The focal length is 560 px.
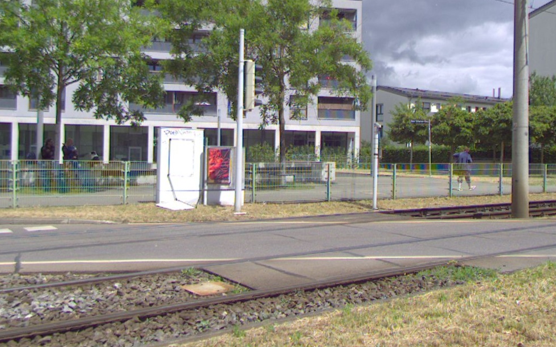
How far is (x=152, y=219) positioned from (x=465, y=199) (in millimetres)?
10654

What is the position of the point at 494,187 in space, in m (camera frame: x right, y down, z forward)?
(7.78, 0.48, 20.42)

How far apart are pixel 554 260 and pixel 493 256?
0.76 m

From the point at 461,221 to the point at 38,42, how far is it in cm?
1164

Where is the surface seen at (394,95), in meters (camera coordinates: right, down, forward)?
(14.42, -9.30, 69.53)

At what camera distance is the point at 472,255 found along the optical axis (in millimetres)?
7432

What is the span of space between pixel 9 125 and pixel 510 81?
152 feet

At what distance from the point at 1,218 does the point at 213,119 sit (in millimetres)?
42238

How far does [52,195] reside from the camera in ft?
46.9

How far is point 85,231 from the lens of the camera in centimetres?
885

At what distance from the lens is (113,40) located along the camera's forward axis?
1622cm

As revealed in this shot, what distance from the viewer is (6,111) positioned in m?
48.8

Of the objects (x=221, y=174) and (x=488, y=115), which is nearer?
(x=221, y=174)

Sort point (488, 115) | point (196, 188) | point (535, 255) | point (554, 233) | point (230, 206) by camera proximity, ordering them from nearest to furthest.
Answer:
1. point (535, 255)
2. point (554, 233)
3. point (230, 206)
4. point (196, 188)
5. point (488, 115)

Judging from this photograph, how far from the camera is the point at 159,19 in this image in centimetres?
1755

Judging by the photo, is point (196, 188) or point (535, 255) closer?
point (535, 255)

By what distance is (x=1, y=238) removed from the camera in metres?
8.23

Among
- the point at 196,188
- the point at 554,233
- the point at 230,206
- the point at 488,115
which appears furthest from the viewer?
the point at 488,115

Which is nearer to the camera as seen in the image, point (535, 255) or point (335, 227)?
point (535, 255)

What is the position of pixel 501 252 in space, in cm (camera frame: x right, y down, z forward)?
(298, 101, 763)

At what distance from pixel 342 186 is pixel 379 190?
2182 mm

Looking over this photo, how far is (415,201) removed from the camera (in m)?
16.6

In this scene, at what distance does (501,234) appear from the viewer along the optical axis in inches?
372
